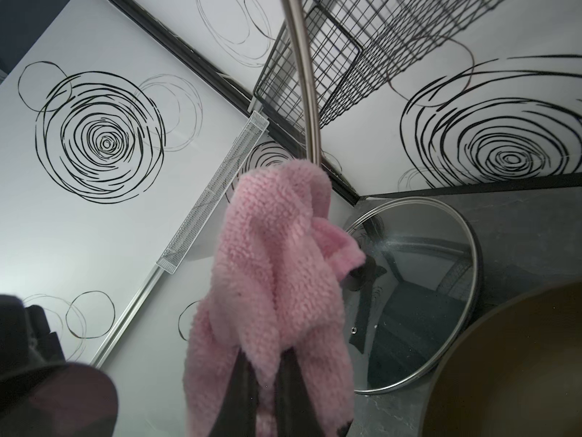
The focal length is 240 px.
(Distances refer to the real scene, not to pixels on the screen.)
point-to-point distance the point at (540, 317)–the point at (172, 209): 70.6 centimetres
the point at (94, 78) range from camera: 59.6 centimetres
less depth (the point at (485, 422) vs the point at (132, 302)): The point at (485, 422)
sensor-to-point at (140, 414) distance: 64.3 centimetres
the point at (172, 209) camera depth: 66.0 centimetres
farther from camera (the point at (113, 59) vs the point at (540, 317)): The point at (113, 59)
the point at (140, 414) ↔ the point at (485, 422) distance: 79.4 centimetres
